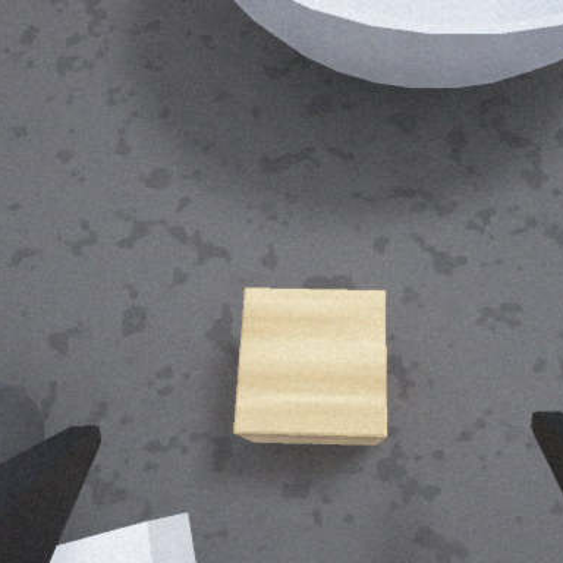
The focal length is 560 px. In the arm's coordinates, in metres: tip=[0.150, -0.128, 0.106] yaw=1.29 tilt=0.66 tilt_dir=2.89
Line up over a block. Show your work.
Block: at (313, 367)
Where the gripper would land if lowered vertically: (322, 444)
Error right in the image ≈ -0.001 m
Error up in the image ≈ 0.015 m
Image right, in the arm's axes = (cos(yaw), sin(yaw)) = (cos(1.29), sin(1.29)) = (0.277, 0.961)
Image up, in the arm's axes = (-sin(yaw), cos(yaw)) = (-0.961, 0.277)
Move = error right * image right + error up * image up = -0.001 * (0.277, 0.961) + 0.015 * (-0.961, 0.277) = (-0.015, 0.003) m
Target = tip + move = (0.150, -0.128) + (-0.015, 0.003) = (0.135, -0.125) m
Length of the move = sqrt((-0.015)^2 + 0.003^2) = 0.015 m
Lined up already (within 0.02 m)? 0.015 < 0.02, so yes
